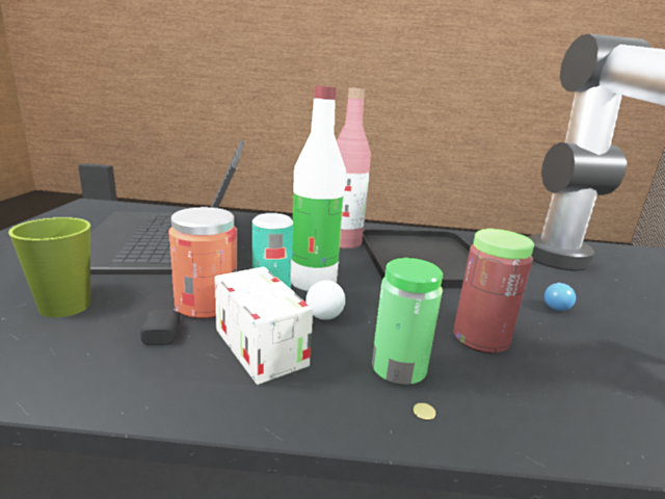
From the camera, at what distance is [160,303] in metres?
0.594

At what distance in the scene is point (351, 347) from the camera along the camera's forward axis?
0.526m

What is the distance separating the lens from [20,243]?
49.3 cm

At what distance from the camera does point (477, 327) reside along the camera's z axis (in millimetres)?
523

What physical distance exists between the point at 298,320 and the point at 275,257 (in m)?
0.123

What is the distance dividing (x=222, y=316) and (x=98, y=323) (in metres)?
0.167

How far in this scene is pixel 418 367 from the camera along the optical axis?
17.92 inches

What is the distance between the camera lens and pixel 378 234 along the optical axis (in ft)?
3.036

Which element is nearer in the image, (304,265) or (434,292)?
(434,292)

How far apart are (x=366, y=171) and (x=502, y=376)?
453 millimetres

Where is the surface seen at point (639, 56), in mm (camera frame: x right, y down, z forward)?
(477, -299, 652)

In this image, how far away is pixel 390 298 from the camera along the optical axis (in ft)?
1.426

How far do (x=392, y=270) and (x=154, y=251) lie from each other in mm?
479

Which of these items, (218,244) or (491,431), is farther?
(218,244)

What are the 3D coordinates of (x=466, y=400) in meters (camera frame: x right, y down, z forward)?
(0.143, 0.162, 0.450)

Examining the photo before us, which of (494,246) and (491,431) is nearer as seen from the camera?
(491,431)

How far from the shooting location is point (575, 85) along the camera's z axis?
2.483ft
